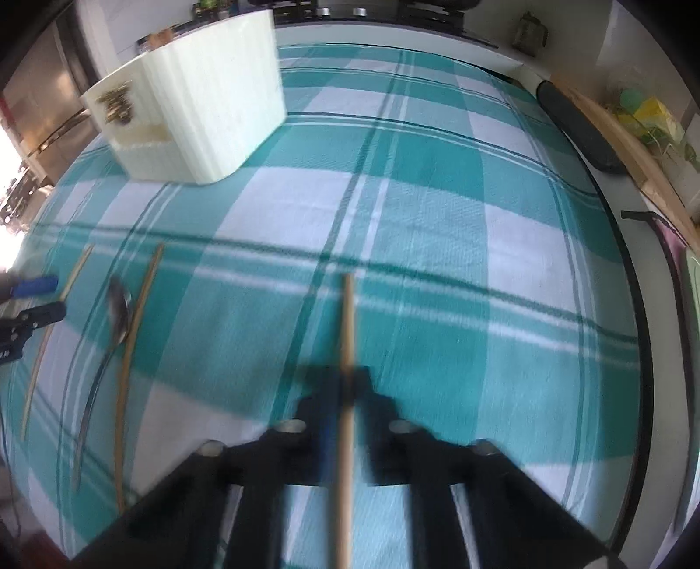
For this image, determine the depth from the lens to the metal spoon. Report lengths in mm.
125mm
